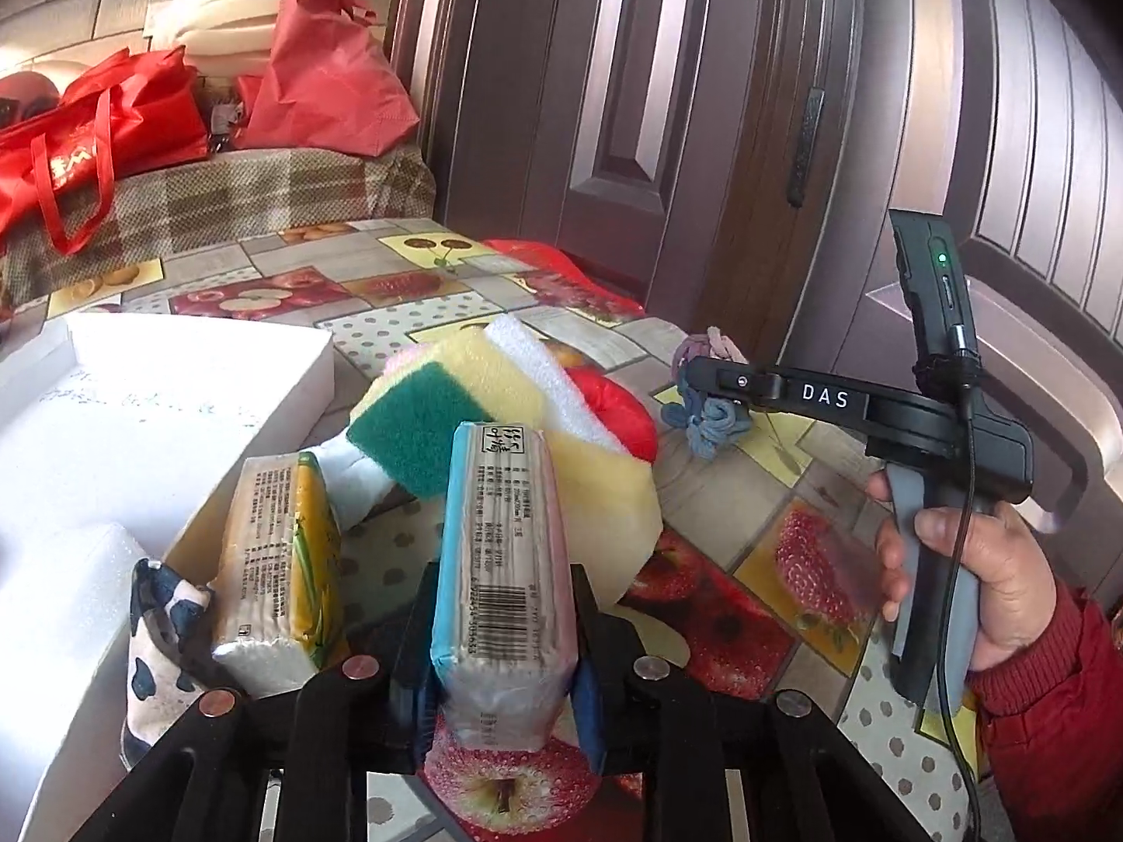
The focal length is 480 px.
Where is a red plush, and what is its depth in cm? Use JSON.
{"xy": [613, 404], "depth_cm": 22.0}
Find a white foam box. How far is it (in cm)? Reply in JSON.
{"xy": [100, 450], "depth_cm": 19.8}
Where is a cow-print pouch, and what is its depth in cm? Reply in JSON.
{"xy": [173, 667], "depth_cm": 8.2}
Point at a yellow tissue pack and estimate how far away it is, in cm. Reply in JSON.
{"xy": [276, 586], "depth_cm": 10.9}
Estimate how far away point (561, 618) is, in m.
0.08
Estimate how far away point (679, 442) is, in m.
0.28
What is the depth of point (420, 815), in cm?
11.2
